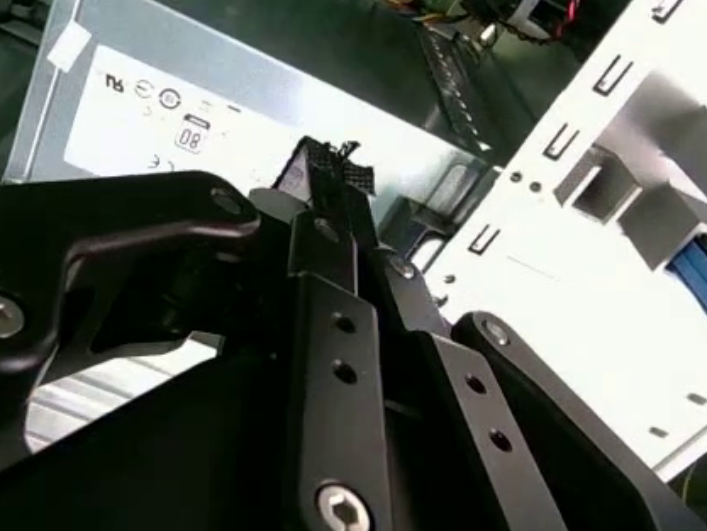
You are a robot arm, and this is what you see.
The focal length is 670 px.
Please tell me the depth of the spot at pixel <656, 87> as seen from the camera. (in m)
0.363 m

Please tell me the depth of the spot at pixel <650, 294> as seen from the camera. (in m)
0.450 m

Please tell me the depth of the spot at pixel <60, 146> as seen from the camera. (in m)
0.205 m

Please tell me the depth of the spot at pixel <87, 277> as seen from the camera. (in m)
0.087 m

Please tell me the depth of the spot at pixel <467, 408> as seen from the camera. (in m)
0.090 m

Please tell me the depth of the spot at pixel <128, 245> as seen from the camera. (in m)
0.091 m

